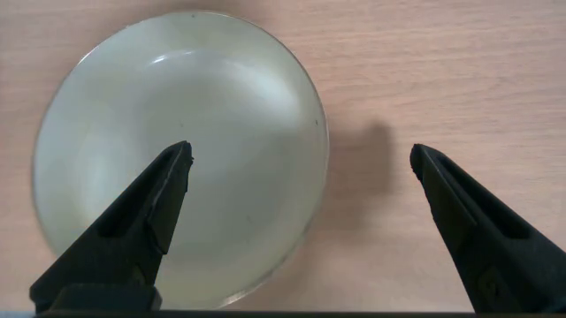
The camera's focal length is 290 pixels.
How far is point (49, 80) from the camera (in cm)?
19.9
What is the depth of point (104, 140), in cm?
17.3
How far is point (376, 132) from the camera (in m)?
0.16
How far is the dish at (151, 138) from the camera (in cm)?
16.7
